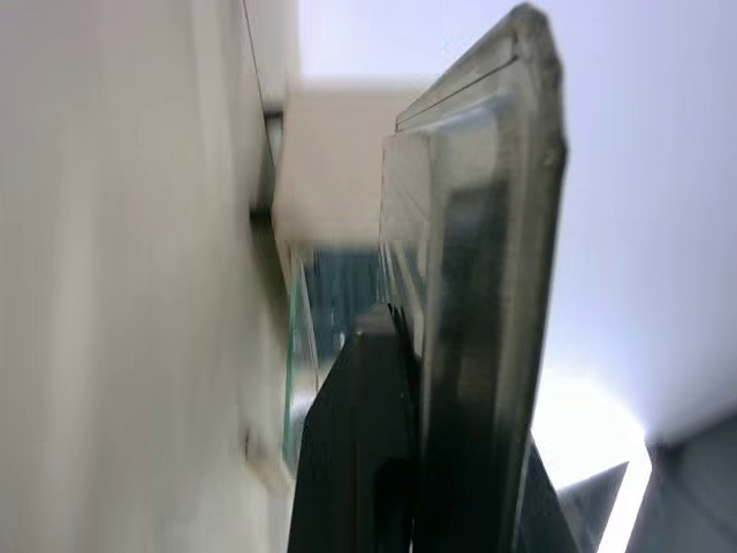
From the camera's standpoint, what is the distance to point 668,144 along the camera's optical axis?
773 mm

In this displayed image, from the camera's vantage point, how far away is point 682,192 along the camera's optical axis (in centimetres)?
81.2

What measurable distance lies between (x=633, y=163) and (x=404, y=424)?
0.881 metres

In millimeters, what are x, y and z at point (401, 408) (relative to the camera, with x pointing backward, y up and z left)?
(-61, -17, -5)

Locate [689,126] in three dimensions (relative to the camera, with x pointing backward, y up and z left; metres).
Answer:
(-0.764, 0.261, -0.550)

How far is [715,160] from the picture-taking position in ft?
2.601

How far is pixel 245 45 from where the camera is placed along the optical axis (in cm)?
27.9

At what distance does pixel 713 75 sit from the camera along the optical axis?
2.428 ft

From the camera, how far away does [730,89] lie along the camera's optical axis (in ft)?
2.459

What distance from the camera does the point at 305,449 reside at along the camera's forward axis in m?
0.060

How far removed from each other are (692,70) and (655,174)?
0.170m

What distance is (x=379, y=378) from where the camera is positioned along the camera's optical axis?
0.209 ft

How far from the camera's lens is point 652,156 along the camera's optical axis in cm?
77.7

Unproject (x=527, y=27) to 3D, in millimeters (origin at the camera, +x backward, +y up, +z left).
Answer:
(-47, 27, -17)
